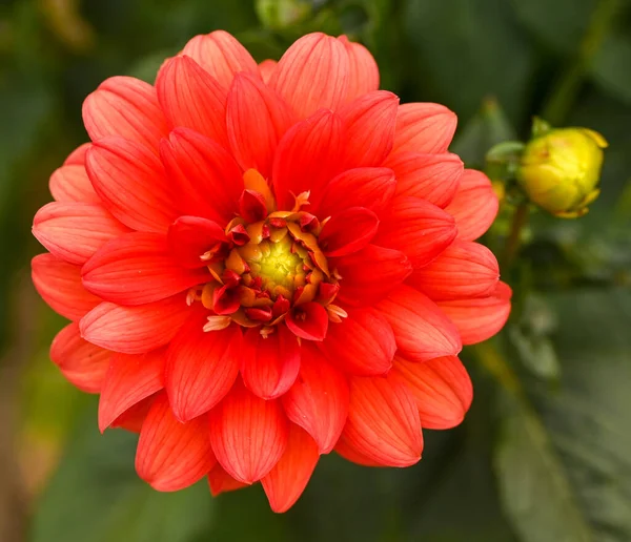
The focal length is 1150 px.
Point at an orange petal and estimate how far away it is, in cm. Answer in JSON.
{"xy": [318, 399], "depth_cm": 22.8}
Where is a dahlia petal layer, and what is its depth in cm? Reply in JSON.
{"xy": [267, 266], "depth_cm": 23.8}
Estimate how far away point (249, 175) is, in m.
0.236
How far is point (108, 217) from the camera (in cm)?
23.3
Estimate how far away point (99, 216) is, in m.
0.232
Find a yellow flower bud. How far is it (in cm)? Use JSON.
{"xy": [563, 170], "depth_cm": 25.5}
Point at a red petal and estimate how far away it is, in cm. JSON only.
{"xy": [138, 270], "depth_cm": 22.9}
